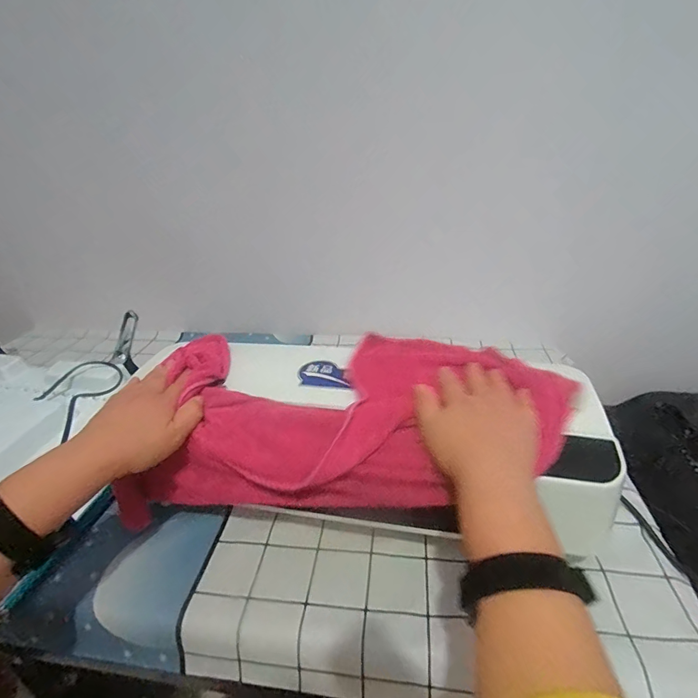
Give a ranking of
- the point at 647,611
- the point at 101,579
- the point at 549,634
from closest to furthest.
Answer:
the point at 549,634, the point at 647,611, the point at 101,579

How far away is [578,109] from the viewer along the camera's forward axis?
0.883m

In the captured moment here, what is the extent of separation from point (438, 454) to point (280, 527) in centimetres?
23.5

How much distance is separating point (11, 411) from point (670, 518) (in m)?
0.949

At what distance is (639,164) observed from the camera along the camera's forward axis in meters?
0.967

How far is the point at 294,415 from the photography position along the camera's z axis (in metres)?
0.408

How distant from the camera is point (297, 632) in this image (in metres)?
0.387

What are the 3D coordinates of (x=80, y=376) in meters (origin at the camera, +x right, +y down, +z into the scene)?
(-0.423, 0.044, 0.656)

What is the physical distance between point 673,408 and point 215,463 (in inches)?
29.32

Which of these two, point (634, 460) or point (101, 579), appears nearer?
point (101, 579)

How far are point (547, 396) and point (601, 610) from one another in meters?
0.200

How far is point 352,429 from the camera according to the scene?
38.6 centimetres

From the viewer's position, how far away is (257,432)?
1.326ft

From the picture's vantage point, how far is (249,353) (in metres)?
0.584

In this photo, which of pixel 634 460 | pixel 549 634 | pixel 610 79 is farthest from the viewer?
pixel 610 79

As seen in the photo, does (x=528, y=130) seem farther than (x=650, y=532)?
Yes

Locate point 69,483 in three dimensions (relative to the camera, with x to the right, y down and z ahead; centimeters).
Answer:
(-23.4, 11.3, 34.8)

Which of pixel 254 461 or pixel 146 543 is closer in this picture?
pixel 254 461

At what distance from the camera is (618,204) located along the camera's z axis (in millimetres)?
1033

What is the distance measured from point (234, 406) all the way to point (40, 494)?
0.571 ft

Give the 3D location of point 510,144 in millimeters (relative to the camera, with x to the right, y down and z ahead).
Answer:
(369, -467, 953)

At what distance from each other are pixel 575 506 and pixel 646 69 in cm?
90.1

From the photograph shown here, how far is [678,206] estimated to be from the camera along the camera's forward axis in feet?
3.385
